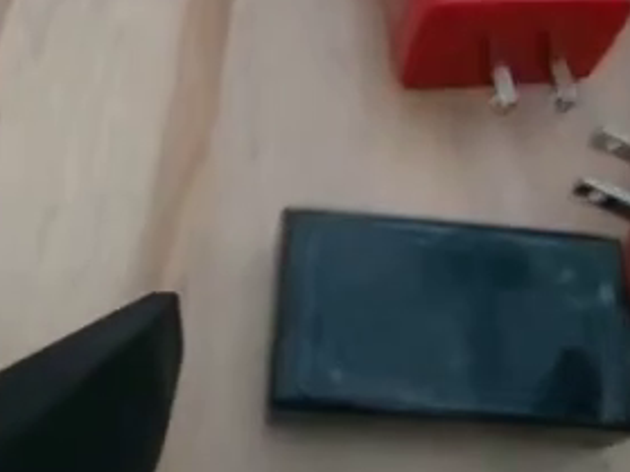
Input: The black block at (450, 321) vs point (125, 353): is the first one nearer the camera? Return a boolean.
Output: false
